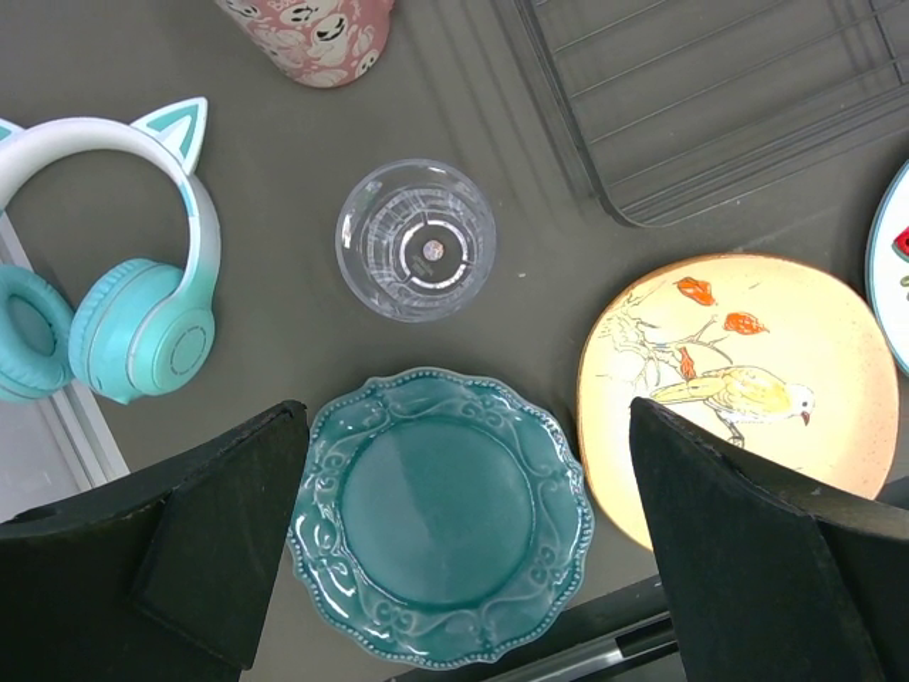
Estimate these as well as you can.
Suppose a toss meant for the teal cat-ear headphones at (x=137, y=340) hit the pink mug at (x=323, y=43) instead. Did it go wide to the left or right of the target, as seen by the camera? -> right
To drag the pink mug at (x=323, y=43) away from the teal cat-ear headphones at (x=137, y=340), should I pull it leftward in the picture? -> no
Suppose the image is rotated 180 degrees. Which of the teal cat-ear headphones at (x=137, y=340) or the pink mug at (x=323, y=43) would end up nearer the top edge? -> the teal cat-ear headphones
